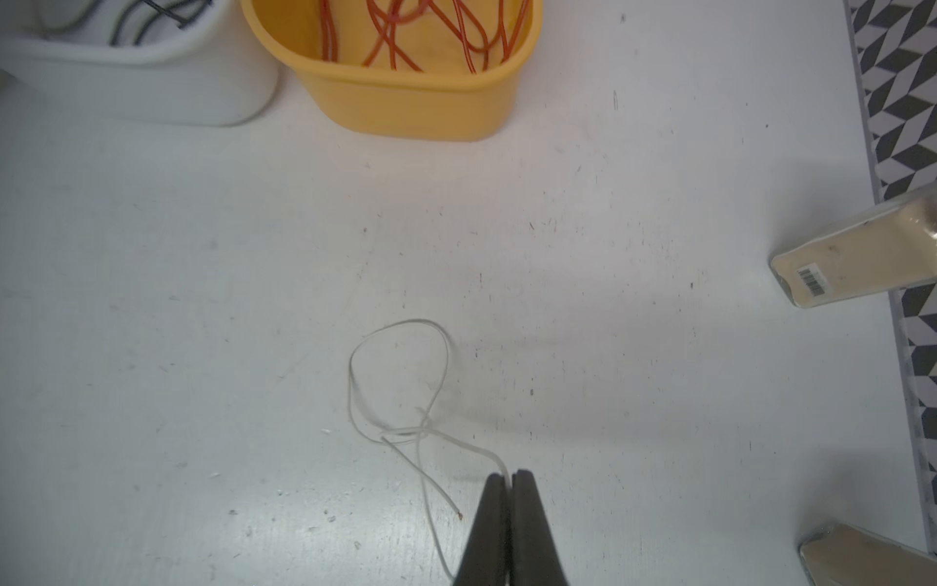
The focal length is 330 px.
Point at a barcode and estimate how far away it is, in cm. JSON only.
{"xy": [813, 282], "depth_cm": 22.7}
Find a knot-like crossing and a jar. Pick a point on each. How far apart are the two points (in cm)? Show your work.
Knot-like crossing: at (423, 428), depth ≈ 20.8 cm
Jar: at (862, 255), depth ≈ 20.0 cm
Difference across the image ≈ 28.9 cm
Depth difference = 20.8 − 20.0 = 0.8 cm
Total distance = √(difference across the image² + depth difference²) = √(28.9² + 0.8²) = 28.9 cm
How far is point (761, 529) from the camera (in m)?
0.20
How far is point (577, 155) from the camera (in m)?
0.27
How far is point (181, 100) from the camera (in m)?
0.21
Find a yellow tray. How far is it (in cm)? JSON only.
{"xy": [406, 108], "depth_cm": 21.0}
